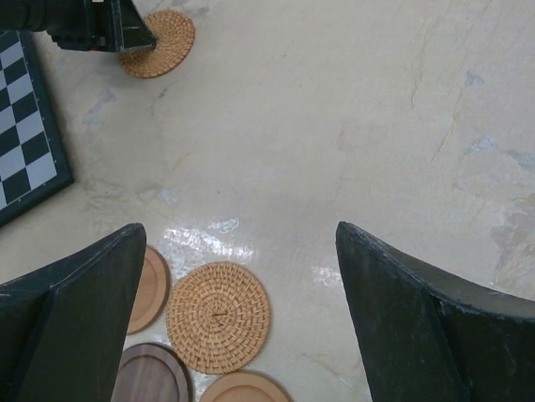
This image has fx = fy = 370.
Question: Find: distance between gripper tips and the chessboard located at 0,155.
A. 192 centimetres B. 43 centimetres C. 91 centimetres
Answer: B

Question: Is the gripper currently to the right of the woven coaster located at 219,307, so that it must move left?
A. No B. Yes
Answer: B

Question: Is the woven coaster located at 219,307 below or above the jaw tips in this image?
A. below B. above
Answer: A

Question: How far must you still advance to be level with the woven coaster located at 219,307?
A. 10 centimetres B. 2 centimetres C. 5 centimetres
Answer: C

